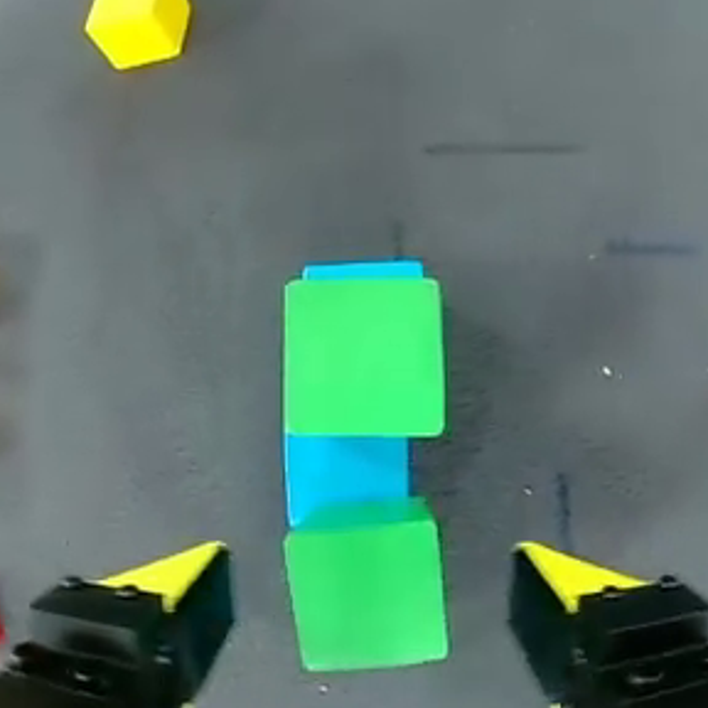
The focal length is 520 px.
The green cube near (365, 335) is approximately 3.0 centimetres in width.
The distance separating the green cube near (365, 335) and the yellow cube near (136, 25) is roughly 15.8 centimetres.
